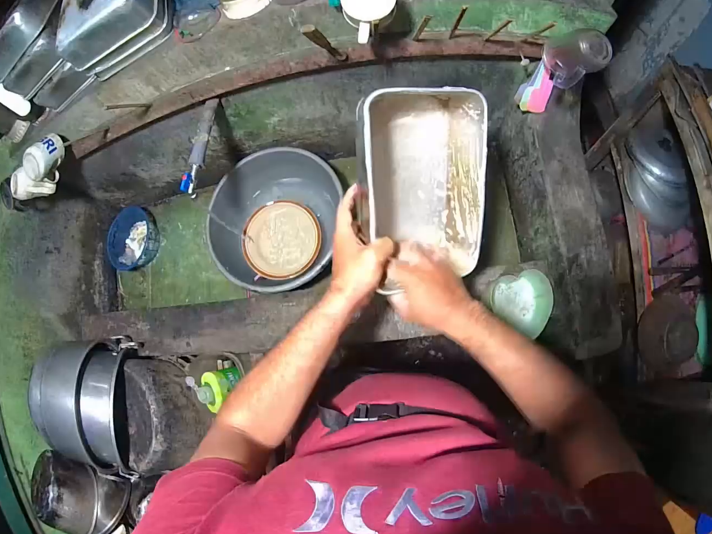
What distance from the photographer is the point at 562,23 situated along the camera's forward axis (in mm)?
423

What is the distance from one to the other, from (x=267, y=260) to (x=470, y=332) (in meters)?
0.628

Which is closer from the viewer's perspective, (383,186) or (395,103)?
(395,103)

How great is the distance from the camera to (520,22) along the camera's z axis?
0.445 metres

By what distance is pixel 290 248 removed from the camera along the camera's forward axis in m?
0.900

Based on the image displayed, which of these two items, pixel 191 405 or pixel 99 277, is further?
pixel 99 277

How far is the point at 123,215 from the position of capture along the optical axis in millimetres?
1090

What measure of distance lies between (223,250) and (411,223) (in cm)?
55.6

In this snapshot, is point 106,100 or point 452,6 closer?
point 452,6

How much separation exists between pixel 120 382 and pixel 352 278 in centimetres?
64.1

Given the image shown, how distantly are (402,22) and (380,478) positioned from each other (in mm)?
655

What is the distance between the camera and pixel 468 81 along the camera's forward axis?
2.123 ft

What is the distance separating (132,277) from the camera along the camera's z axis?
106.5 centimetres

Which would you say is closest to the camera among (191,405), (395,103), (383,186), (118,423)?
(395,103)

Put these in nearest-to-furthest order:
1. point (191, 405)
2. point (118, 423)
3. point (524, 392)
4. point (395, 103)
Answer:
1. point (524, 392)
2. point (395, 103)
3. point (118, 423)
4. point (191, 405)

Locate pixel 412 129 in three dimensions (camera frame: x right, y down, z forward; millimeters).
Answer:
(79, -199, 453)

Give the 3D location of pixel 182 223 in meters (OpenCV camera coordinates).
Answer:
(-0.613, -0.156, 1.067)

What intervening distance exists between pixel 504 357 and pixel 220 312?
655mm

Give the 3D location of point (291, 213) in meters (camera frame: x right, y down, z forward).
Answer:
(-0.177, -0.147, 0.910)

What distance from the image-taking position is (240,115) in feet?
2.300

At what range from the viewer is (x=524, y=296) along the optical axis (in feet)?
2.172

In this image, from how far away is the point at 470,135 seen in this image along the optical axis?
0.420 metres

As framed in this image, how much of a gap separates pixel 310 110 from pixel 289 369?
61.5cm
